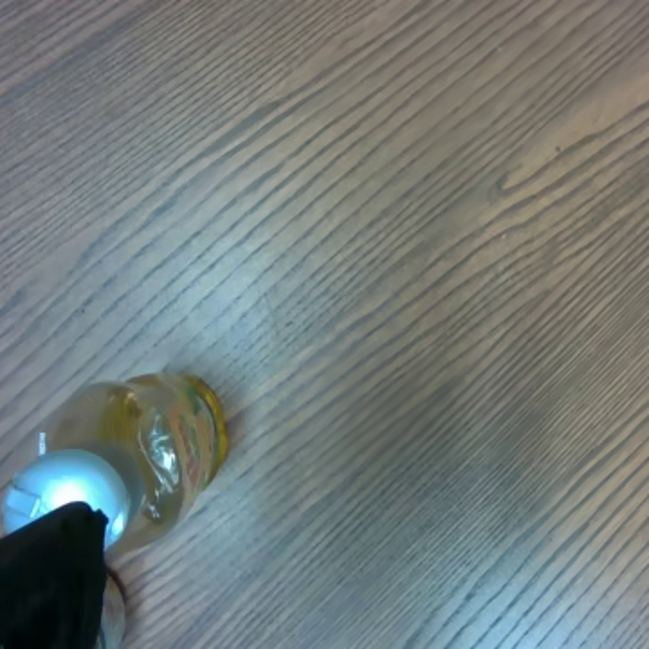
The remaining forward travel before the fingers are even with the bottle at column 132, row 440 is 10 centimetres.
Seen from the wrist camera, the bottle at column 132, row 440 is offset from the fingertips by 10 centimetres left.
